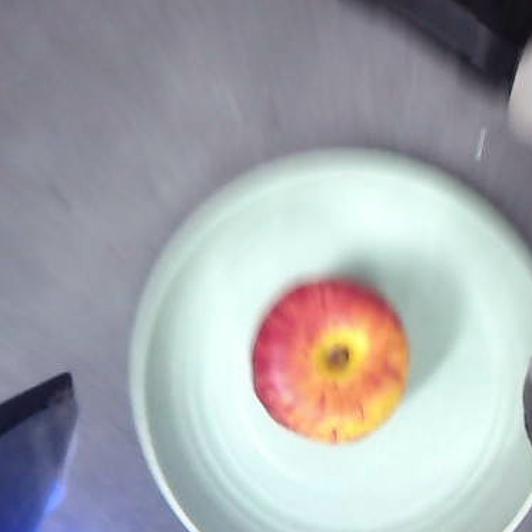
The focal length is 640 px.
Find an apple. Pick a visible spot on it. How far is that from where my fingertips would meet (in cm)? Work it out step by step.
Where the fingertips would meet: pixel (306, 392), depth ≈ 13.4 cm
Apple: pixel (329, 355), depth ≈ 25.8 cm
Forward = object depth − fingertip depth = 25.8 − 13.4 = 12.4 cm
Right of the fingertips ≈ 0.9 cm
Down from the fingertips ≈ 0.9 cm
Distance = √(forward² + right² + down²) = √(12.4² + 0.9² + 0.9²) = 12.5 cm
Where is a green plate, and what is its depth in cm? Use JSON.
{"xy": [412, 502], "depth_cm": 30.6}
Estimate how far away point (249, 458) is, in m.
0.313
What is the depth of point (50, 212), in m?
0.339
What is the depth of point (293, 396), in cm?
25.5
